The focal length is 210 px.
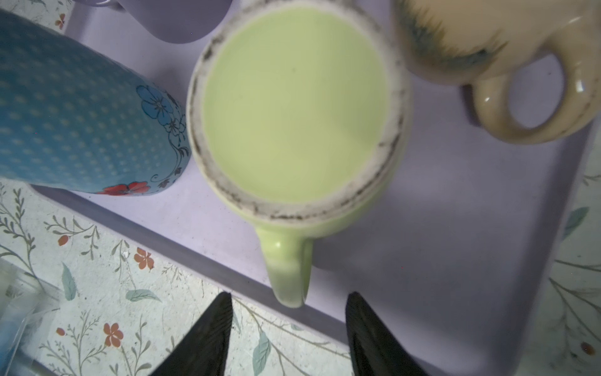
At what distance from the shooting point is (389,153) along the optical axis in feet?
0.17

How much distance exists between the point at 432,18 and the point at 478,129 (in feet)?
0.27

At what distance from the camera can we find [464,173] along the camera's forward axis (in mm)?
141

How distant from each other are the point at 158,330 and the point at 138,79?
0.17m

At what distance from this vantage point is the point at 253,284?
0.504 feet

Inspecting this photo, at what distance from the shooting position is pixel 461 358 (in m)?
0.14

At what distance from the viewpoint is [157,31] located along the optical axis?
166 mm

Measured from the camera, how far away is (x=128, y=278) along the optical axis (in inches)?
6.75

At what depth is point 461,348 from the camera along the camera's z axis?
0.14 meters

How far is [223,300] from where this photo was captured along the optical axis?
8.6cm

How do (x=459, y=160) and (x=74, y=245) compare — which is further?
(x=74, y=245)

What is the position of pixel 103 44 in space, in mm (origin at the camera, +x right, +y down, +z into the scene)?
(-163, -114, 184)

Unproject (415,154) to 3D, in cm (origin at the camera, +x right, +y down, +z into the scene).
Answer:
(8.7, -1.9, 14.6)

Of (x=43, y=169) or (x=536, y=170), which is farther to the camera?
(x=536, y=170)

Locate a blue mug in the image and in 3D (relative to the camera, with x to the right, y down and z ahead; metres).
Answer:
(81, 107), at (-0.094, -0.032, 0.095)

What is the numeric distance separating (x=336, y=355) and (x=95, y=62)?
0.719ft

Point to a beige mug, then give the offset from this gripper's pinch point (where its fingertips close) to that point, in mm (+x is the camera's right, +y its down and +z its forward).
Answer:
(487,49), offset (95, -110, 5)

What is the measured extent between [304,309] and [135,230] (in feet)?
0.46

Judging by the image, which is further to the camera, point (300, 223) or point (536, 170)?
point (536, 170)
